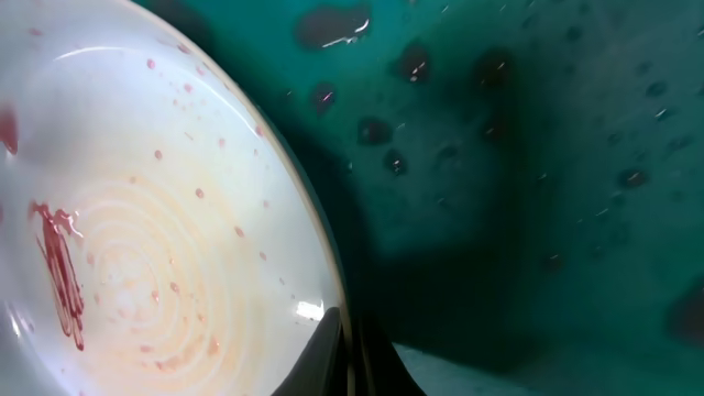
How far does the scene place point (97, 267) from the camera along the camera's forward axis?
0.432 feet

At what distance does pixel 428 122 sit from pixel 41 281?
0.167 metres

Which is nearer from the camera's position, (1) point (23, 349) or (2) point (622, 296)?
(2) point (622, 296)

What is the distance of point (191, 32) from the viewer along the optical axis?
0.333ft

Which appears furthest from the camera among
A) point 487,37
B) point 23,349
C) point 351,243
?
point 23,349

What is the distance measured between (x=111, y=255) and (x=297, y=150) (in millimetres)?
85

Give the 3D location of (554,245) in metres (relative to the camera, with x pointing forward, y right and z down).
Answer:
(0.081, 0.047, 0.011)

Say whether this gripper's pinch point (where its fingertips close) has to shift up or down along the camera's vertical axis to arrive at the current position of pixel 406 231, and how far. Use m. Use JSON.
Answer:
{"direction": "up", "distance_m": 0.026}

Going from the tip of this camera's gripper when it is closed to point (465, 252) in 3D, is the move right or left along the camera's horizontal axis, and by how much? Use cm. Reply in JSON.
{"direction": "right", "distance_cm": 2.9}

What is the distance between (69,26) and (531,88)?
0.449 ft

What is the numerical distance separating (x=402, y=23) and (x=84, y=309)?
0.153 metres

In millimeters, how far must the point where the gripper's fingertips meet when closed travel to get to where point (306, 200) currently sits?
36

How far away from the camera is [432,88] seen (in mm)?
83

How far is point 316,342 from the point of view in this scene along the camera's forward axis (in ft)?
0.238

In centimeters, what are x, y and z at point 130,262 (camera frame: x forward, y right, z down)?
(12.5, -7.7, 2.3)

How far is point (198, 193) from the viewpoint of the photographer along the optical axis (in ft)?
0.356

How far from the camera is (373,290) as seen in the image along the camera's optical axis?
9.9 centimetres

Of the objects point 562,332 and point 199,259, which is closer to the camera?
point 562,332

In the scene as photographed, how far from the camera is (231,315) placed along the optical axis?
0.113 meters

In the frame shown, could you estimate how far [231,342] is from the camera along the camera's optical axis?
11.5 cm

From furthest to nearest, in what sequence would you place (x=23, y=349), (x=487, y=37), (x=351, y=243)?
(x=23, y=349)
(x=351, y=243)
(x=487, y=37)

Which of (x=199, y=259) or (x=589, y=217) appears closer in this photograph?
(x=589, y=217)

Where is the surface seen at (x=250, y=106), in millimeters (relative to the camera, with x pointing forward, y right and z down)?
(97, -27, -25)

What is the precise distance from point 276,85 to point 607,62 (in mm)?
76

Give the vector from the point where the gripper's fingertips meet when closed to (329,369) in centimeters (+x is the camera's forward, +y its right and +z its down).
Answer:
(-3.2, -0.3, -0.4)

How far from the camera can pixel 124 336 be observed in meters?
0.131

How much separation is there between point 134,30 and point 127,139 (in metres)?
0.033
